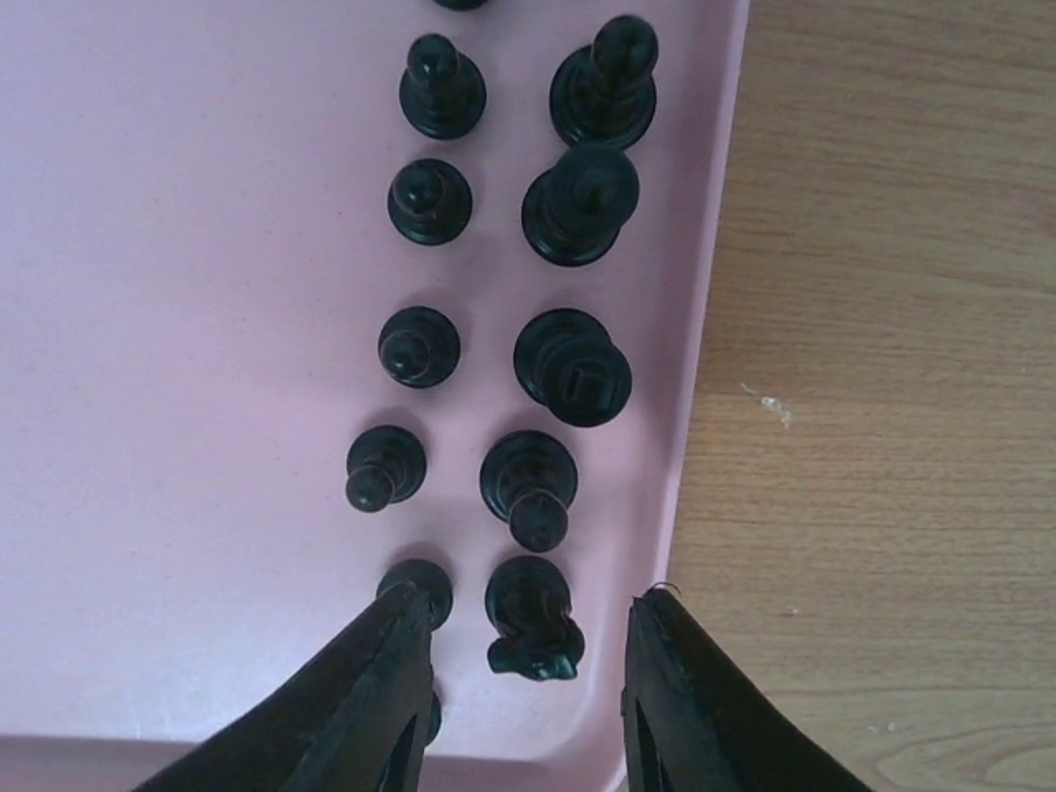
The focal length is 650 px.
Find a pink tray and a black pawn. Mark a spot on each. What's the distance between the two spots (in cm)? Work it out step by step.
Pink tray: pixel (207, 268), depth ≈ 12.4 cm
Black pawn: pixel (537, 461), depth ≈ 12.6 cm
Gap in the image plane ≈ 7.4 cm
Depth gap = 12.6 − 12.4 = 0.2 cm
Total distance = √(gap in the image plane² + depth gap²) = √(7.4² + 0.2²) = 7.4 cm
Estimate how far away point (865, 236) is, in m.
0.131
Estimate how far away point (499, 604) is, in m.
0.129
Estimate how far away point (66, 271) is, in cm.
12.3
